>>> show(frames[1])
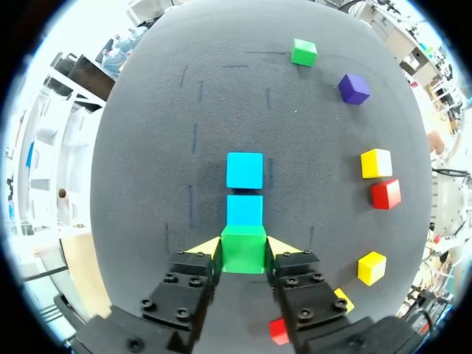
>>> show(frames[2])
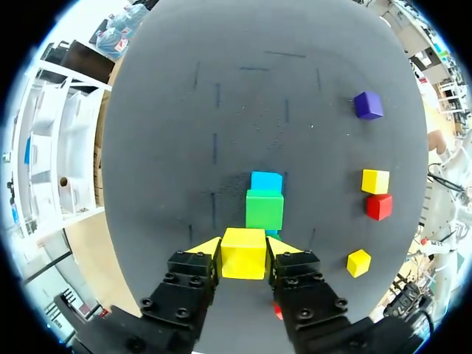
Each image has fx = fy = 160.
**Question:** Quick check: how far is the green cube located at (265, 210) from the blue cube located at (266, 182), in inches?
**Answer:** 1.4 inches.

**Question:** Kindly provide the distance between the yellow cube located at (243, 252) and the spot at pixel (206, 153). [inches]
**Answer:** 4.9 inches.

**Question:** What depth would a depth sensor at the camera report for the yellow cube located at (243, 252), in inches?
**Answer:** 3.7 inches.

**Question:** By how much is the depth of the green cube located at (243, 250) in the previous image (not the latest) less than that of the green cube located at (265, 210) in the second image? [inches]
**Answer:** 1.0 inches.

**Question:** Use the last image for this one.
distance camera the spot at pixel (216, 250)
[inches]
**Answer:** 3.6 inches.

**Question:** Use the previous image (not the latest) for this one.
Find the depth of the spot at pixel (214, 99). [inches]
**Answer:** 6.6 inches.

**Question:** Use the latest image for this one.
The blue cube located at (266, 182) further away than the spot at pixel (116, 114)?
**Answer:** No.

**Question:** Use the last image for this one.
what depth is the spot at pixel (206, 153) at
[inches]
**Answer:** 7.1 inches.

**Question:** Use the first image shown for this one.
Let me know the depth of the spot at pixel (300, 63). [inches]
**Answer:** 6.3 inches.

